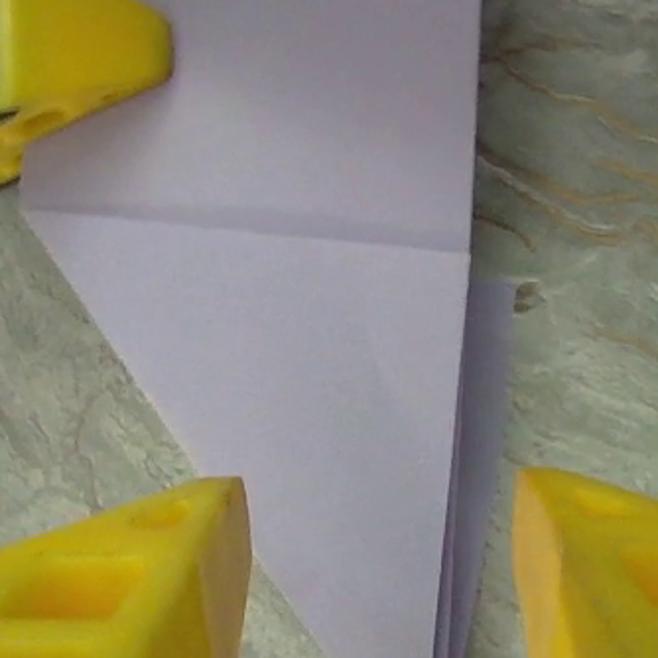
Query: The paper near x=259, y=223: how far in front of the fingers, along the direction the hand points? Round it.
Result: About 8 cm.
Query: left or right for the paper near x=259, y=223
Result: Left.
